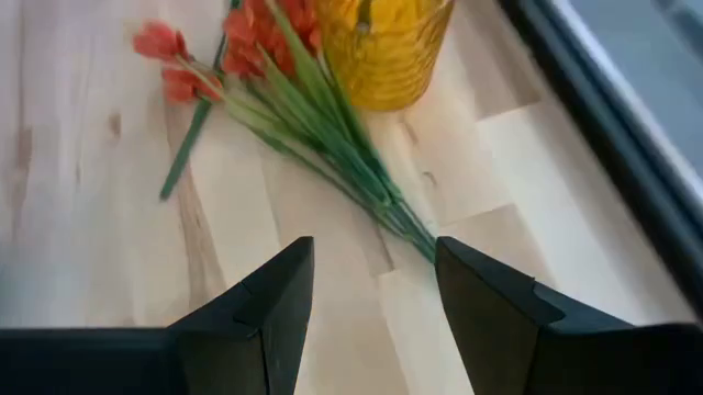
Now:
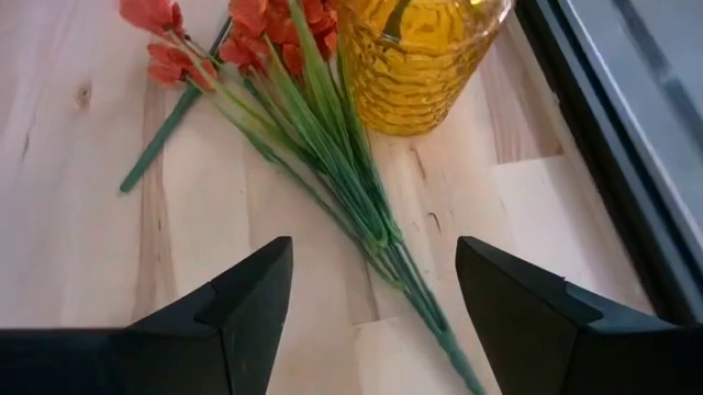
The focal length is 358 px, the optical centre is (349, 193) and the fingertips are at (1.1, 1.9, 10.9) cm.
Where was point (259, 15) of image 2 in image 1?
[249, 28]
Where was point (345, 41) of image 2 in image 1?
[325, 37]
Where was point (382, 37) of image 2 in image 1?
[357, 27]
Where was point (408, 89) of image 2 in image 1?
[385, 68]
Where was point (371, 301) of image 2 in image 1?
[386, 255]
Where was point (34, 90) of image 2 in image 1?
[75, 129]
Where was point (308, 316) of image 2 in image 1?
[334, 278]
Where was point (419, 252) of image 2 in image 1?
[419, 206]
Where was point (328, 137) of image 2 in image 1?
[327, 123]
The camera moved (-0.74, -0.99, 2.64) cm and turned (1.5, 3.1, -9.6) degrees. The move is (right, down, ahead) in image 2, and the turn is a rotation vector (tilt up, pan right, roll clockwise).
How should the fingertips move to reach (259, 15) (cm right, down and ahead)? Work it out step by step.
In image 1: (249, 28)
Lens distortion: small
Corrected for the turn = (249, 28) rotated by (-1.5, -3.1, 9.6) degrees = (258, 21)
Shift in y = 21 - 15 = 6 px, too small to triangulate
Depth by eye: about 17.9 cm
Right of the camera = (x - centre x) * depth / focal length = (259 - 349) * 17.9 / 358 = -4.5 cm
Down from the camera = (y - centre y) * depth / focal length = (15 - 193) * 17.9 / 358 = -8.9 cm
Offset = (right, down, depth) - fingertips = (-4.5, -8.9, 17.9) - (1.1, 1.9, 10.9) = (-5.6, -10.8, 7.0) cm
Would the fingertips close on that exact spot? no
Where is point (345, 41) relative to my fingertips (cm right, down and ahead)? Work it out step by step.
In image 1: (325, 37)
Lens distortion: small
Corrected for the turn = (325, 37) rotated by (-1.5, -3.1, 9.6) degrees = (331, 44)
Shift in x = 331 - 345 = -14 px
Pixels from centre = 331 - 349 = -18 px
Depth = (focal length * move right - pixels from centre * move ahead) / shift = (358 * (-0.74) - (-18) * 2.64) / (-14) = (-264.92 - (-47.52)) / (-14) = -217.4 / (-14) = 15.5 cm
Right of the camera = (x - centre x) * depth / focal length = (345 - 349) * 15.5 / 358 = -0.2 cm
Down from the camera = (y - centre y) * depth / focal length = (41 - 193) * 15.5 / 358 = -6.6 cm
Offset = (right, down, depth) - fingertips = (-0.2, -6.6, 15.5) - (1.1, 1.9, 10.9) = (-1.3, -8.5, 4.6) cm
Would the fingertips close on that exact spot? no
